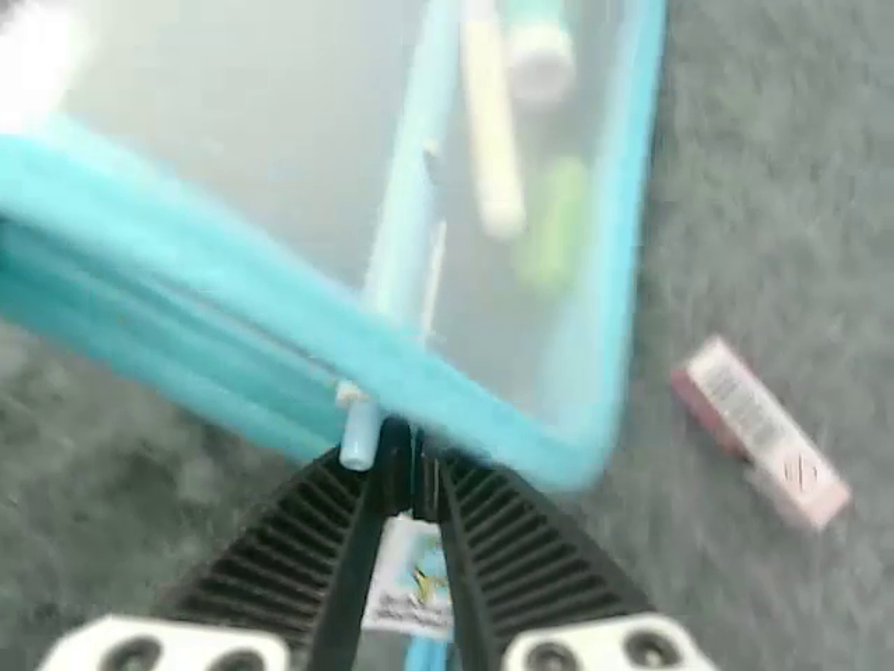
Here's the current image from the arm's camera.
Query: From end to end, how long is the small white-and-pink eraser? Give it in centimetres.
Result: 6.2
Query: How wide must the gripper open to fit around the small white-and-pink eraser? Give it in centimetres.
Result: 2.0
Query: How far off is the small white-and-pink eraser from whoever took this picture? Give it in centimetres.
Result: 19.8
